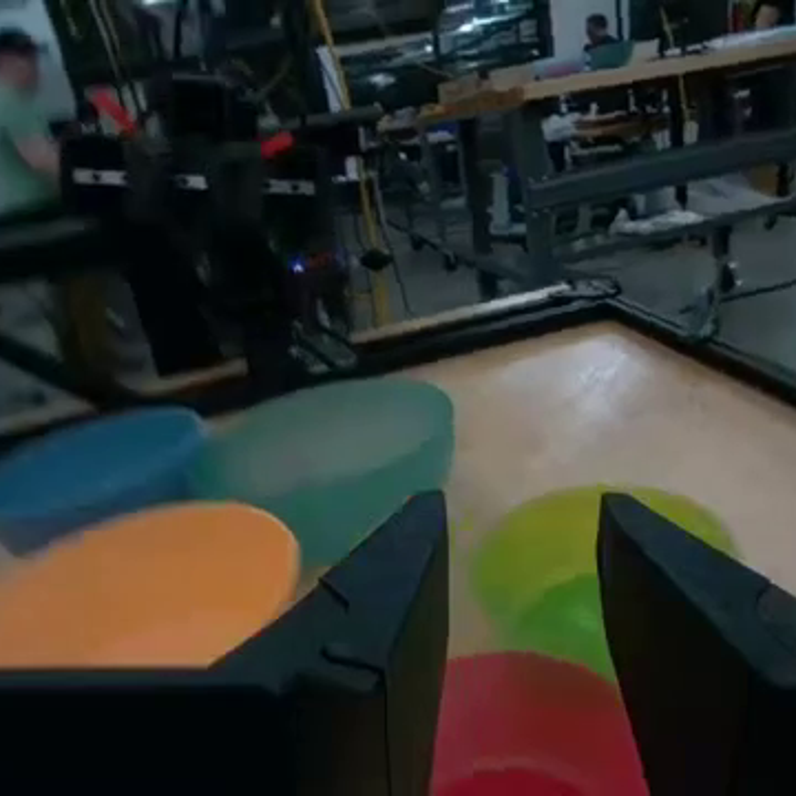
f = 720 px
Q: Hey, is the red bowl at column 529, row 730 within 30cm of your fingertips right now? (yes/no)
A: yes
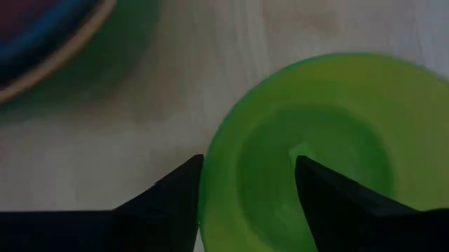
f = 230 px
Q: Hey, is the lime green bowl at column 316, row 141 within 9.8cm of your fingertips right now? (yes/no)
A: yes
